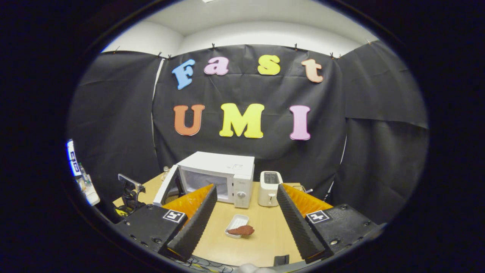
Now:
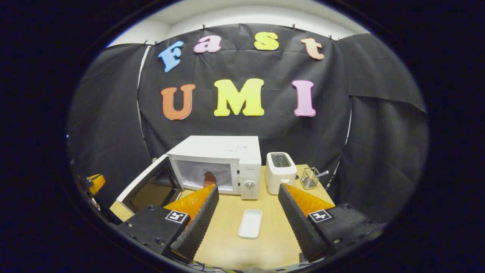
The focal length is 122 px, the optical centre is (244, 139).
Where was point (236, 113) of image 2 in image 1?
[238, 134]
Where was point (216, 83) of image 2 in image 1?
[222, 106]
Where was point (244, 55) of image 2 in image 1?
[248, 80]
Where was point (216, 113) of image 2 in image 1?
[221, 133]
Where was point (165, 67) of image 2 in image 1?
[178, 84]
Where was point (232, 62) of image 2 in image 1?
[237, 86]
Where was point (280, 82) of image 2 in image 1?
[279, 107]
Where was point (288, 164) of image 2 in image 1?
[278, 182]
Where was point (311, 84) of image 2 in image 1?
[307, 109]
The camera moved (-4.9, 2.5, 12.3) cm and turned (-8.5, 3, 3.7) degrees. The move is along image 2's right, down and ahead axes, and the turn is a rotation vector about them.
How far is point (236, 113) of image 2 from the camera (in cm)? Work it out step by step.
Same point in image 1: (238, 134)
Lens distortion: small
Corrected for the turn = (238, 134) rotated by (8.5, -3, -3.7) degrees = (230, 116)
Shift in x = 230 − 236 = -6 px, too small to triangulate
Estimated depth ≈ 85.8 cm
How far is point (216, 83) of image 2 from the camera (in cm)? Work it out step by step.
Same point in image 1: (222, 106)
Lens distortion: too large to triangulate
Estimated depth ≈ 80.2 cm
